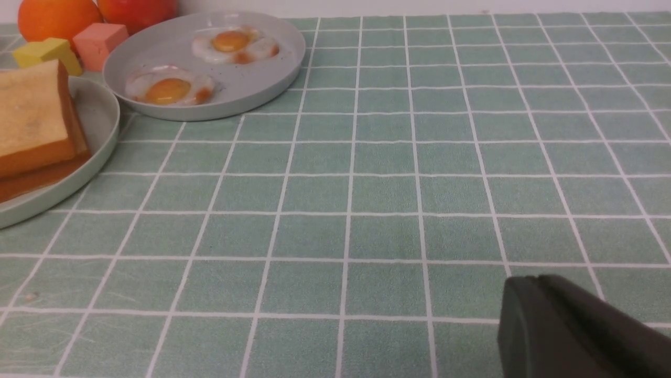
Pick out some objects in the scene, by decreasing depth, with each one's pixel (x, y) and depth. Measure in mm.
1. fried egg: [242, 44]; 501 mm
2. pink block: [94, 44]; 470 mm
3. gray plate: [240, 89]; 445 mm
4. yellow block: [32, 53]; 442 mm
5. fried egg: [168, 85]; 442 mm
6. gray plate: [98, 109]; 420 mm
7. toasted bread slice: [38, 122]; 344 mm
8. toasted bread slice: [11, 187]; 342 mm

